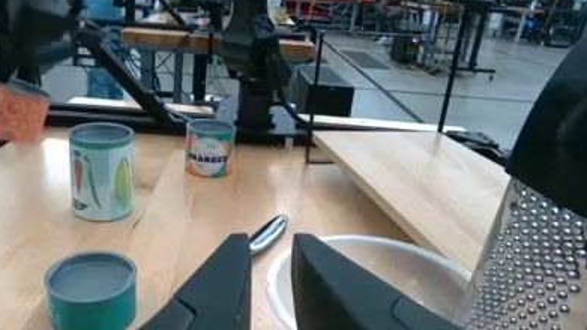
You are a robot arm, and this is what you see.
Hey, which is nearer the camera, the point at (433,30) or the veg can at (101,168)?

veg can at (101,168)

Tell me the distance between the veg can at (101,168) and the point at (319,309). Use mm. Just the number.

412

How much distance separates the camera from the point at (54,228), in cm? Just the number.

44.4

